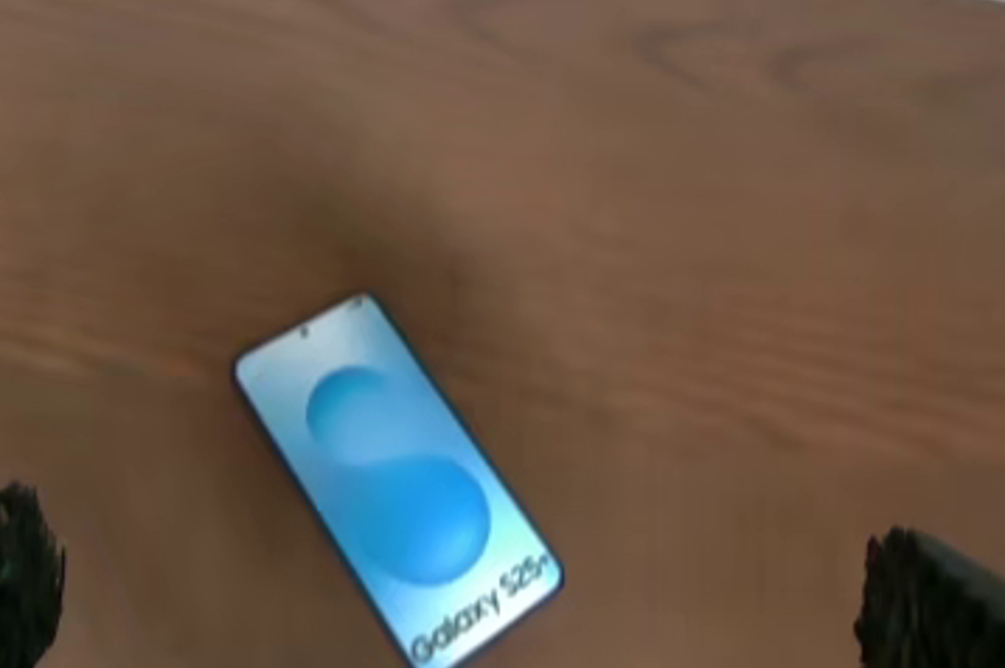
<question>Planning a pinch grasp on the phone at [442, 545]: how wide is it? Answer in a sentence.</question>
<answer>The phone at [442, 545] is roughly 7 centimeters across.</answer>
